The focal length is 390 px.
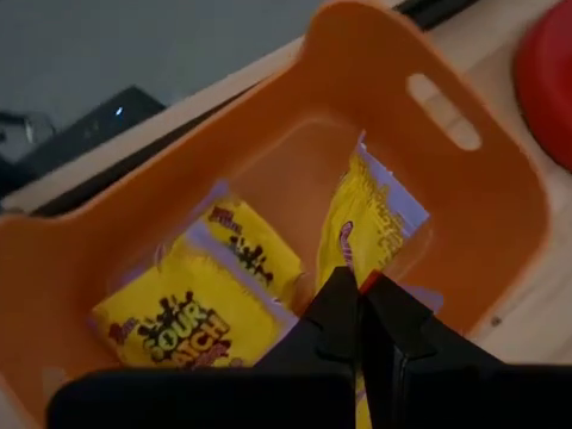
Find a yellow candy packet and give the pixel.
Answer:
[372,221]

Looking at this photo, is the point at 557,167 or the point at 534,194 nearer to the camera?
the point at 534,194

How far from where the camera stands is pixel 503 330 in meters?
0.23

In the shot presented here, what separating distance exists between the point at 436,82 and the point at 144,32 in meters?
1.08

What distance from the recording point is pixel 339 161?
0.23 meters

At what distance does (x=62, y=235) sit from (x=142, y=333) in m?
0.05

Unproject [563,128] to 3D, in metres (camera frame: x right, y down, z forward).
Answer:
(0.184, -0.057, 0.242)

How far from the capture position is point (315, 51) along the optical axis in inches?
7.38

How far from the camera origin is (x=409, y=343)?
62 mm

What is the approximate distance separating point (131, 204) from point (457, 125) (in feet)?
0.68

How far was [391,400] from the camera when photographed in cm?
6.7

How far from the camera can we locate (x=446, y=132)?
189 mm

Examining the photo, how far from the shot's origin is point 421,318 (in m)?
0.07

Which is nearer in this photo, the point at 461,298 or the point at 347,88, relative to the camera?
the point at 461,298

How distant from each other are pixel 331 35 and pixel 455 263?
0.13 meters

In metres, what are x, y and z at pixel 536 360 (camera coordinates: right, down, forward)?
(0.154, 0.089, 0.223)

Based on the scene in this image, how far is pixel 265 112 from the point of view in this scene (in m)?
0.20

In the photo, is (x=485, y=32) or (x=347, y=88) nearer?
(x=347, y=88)
